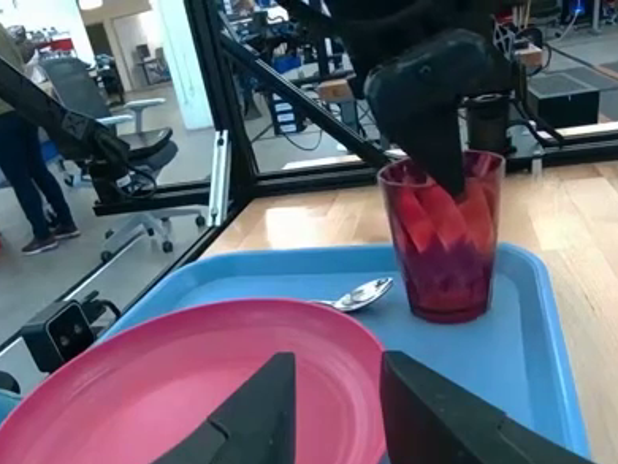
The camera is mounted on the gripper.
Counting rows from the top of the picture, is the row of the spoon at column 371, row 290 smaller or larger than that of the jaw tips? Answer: Smaller.
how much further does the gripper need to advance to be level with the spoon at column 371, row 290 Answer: 30.9 centimetres.
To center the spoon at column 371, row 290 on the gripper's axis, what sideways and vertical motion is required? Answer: 5.1 centimetres to the right, then 10.1 centimetres down.
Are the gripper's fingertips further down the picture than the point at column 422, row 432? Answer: No.
